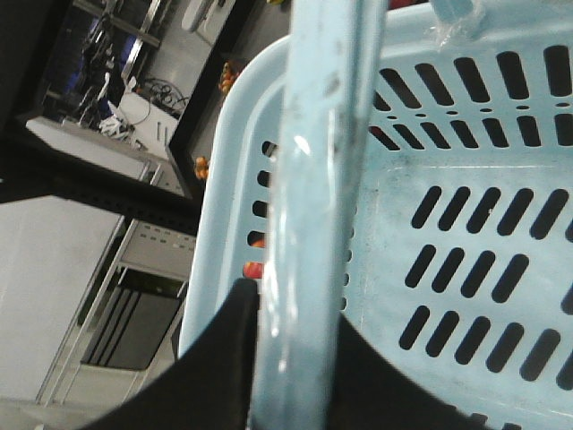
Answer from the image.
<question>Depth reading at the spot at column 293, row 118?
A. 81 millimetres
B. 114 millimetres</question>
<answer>A</answer>
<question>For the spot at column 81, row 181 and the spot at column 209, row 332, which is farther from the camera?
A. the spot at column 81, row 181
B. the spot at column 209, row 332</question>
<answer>A</answer>
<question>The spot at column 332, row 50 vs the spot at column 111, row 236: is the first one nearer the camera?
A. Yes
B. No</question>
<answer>A</answer>
